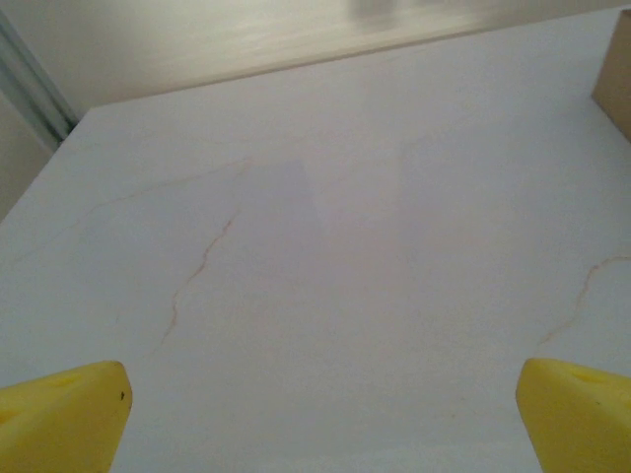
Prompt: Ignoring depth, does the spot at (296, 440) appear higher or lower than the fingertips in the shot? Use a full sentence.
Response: In the shot, the spot at (296, 440) appears lower than the fingertips.

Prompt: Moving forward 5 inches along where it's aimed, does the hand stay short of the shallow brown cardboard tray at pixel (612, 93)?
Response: Yes.

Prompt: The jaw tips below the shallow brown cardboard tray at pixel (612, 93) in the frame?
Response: Yes.

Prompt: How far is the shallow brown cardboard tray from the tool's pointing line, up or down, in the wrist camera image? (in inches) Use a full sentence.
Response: On the wrist cam picture, the shallow brown cardboard tray is away from where the fingers aim, vertically, by 1.9 inches up.

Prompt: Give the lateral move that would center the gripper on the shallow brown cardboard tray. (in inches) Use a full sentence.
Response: The left/right gap between the gripper fingers and the shallow brown cardboard tray measures 7.6 inches right.

